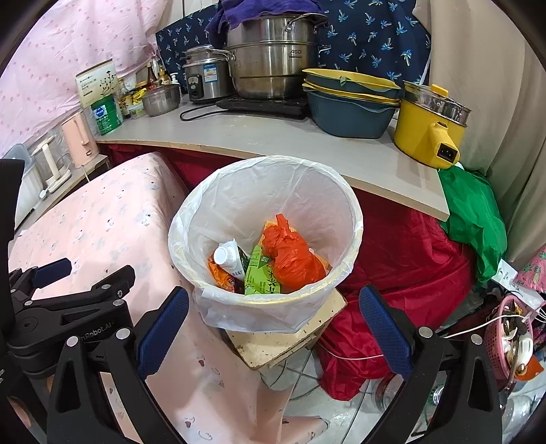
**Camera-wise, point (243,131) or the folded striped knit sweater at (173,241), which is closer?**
Can't see any folded striped knit sweater.

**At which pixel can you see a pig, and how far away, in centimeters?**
No pig in this image.

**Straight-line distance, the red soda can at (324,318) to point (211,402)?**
Red soda can not visible.

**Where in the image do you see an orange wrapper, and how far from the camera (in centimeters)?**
(222,278), 31.9 centimeters

